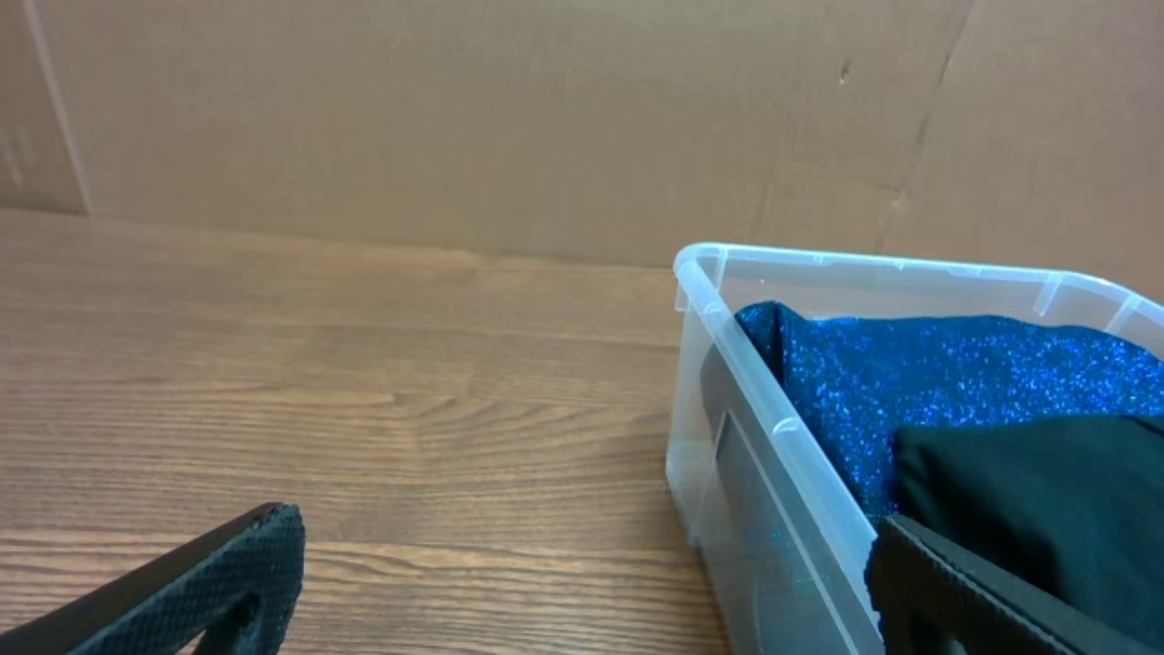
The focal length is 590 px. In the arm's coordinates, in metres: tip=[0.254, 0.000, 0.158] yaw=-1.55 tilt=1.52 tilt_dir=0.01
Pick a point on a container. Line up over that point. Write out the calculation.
Container: pixel (777, 526)
Going straight down, the gripper lands: below the picture
Offset right in the picture ≈ 0.077 m
Offset up in the picture ≈ 0.075 m
Picture right, in the arm's axes = (cos(yaw), sin(yaw)) = (cos(-1.55), sin(-1.55)) = (0.021, -1.000)
Picture up, in the arm's axes = (-sin(yaw), cos(yaw)) = (1.000, 0.021)
Move = offset right × picture right + offset up × picture up = 0.077 × (0.021, -1.000) + 0.075 × (1.000, 0.021) = (0.077, -0.075) m
Goal = tip + move = (0.254, 0.000) + (0.077, -0.075) = (0.331, -0.075) m
Distance to move = √(0.077² + (-0.075)²) = 0.107 m
Lined up before moving (within 0.02 m)? 0.107 ≥ 0.02, so no
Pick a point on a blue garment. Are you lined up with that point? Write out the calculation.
Blue garment: pixel (879, 375)
Going straight down, the gripper lands: below the picture
Offset right in the picture ≈ 0.123 m
Offset up in the picture ≈ 0.126 m
Picture right, in the arm's axes = (cos(yaw), sin(yaw)) = (cos(-1.55), sin(-1.55)) = (0.021, -1.000)
Picture up, in the arm's axes = (-sin(yaw), cos(yaw)) = (1.000, 0.021)
Move = offset right × picture right + offset up × picture up = 0.123 × (0.021, -1.000) + 0.126 × (1.000, 0.021) = (0.129, -0.120) m
Goal = tip + move = (0.254, 0.000) + (0.129, -0.120) = (0.383, -0.120) m
Distance to move = √(0.129² + (-0.120)²) = 0.176 m
Lined up (within 0.02 m)? 0.176 ≥ 0.02, so no
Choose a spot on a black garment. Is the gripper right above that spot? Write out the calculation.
Black garment: pixel (1041, 492)
Going straight down, the gripper lands: below the picture
Offset right in the picture ≈ 0.135 m
Offset up in the picture ≈ 0.055 m
Picture right, in the arm's axes = (cos(yaw), sin(yaw)) = (cos(-1.55), sin(-1.55)) = (0.021, -1.000)
Picture up, in the arm's axes = (-sin(yaw), cos(yaw)) = (1.000, 0.021)
Move = offset right × picture right + offset up × picture up = 0.135 × (0.021, -1.000) + 0.055 × (1.000, 0.021) = (0.058, -0.134) m
Goal = tip + move = (0.254, 0.000) + (0.058, -0.134) = (0.312, -0.134) m
Distance to move = √(0.058² + (-0.134)²) = 0.146 m
Lined up (within 0.02 m)? 0.146 ≥ 0.02, so no
